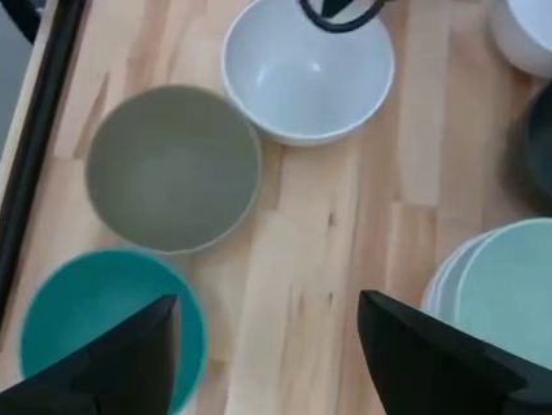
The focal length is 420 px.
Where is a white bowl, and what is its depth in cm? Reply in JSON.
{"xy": [309, 77], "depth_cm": 43.7}
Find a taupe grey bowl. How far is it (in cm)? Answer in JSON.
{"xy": [174, 164], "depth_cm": 39.9}
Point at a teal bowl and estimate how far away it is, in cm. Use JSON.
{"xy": [110, 280], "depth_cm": 37.1}
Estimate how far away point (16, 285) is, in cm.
41.0
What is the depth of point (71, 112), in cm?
44.6
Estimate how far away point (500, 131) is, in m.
0.422
